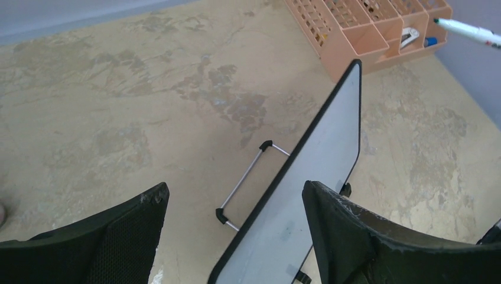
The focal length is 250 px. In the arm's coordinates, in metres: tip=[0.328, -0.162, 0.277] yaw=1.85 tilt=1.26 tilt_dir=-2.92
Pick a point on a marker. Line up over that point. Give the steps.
Marker: at (479, 35)
Going straight down, the gripper lands at: (214, 231)
Offset right in the picture ≈ 0.175 m
Offset up in the picture ≈ 0.118 m
Picture right, in the arm's axes = (cos(yaw), sin(yaw)) = (cos(1.85), sin(1.85)) = (-0.276, 0.961)
Picture up, in the arm's axes = (-sin(yaw), cos(yaw)) = (-0.961, -0.276)
Move = offset right * picture right + offset up * picture up = 0.175 * (-0.276, 0.961) + 0.118 * (-0.961, -0.276) = (-0.162, 0.136) m
Target = tip + move = (0.328, -0.162) + (-0.162, 0.136) = (0.166, -0.026) m
Length of the move = sqrt((-0.162)^2 + 0.136^2) = 0.212 m
Lined up before moving (within 0.02 m)? 0.212 >= 0.02, so no
